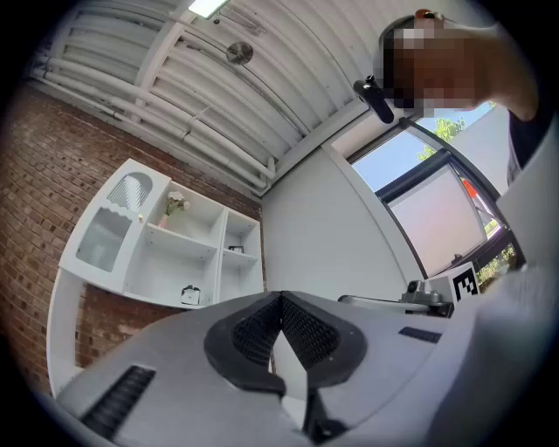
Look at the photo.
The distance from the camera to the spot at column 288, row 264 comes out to 1.156 metres.
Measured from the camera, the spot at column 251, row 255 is 0.983 metres away.
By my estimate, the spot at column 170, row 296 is 0.575 metres from the camera.
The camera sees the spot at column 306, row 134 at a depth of 1.505 metres.
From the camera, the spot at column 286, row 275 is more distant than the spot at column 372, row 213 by 0.314 metres.
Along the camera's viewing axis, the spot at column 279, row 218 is 1.485 metres out.
